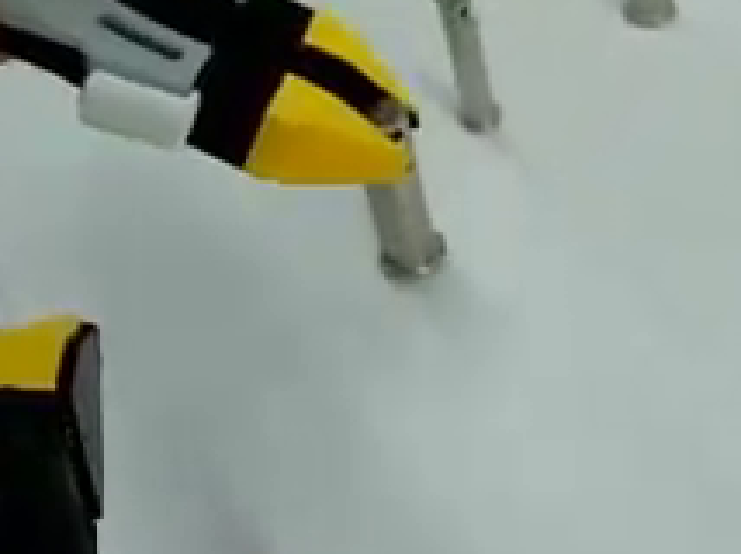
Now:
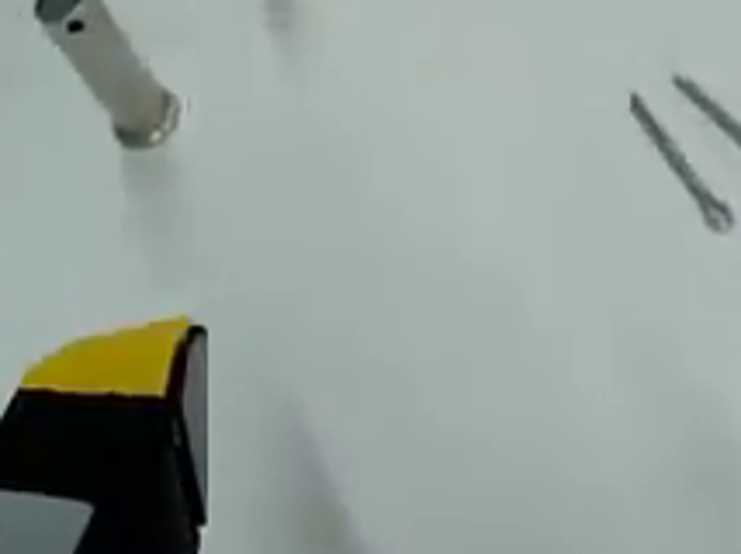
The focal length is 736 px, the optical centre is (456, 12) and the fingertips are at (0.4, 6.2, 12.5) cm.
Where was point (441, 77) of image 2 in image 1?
[667, 155]
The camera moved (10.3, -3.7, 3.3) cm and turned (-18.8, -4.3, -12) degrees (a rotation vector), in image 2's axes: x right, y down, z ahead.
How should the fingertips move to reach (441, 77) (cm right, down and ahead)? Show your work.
Same point in image 1: (667, 155)
Lens distortion: small
Without the rotation = (667, 155) rotated by (18.8, 4.3, 12) degrees = (714, -40)
Disparity in x = 714 - 441 = 273 px
Pixels from centre = 714 - 456 = 258 px
Depth = (focal length * move right - pixels from centre * move ahead) / disparity = (736 * 10.3 - 258 * 3.3) / 273 = (7580.8 - 851.4) / 273 = 6729.4 / 273 = 24.6 cm
Right of the camera = (x - centre x) * depth / focal length = (441 - 456) * 24.6 / 736 = -0.5 cm
Down from the camera = (y - centre y) * depth / focal length = (77 - 12) * 24.6 / 736 = 2.2 cm
From the fingertips = (right, down, depth) - fingertips = (-0.5, 2.2, 24.6) - (0.4, 6.2, 12.5) = (-0.9, -4.0, 12.1) cm
Would the fingertips close on that exact spot? no
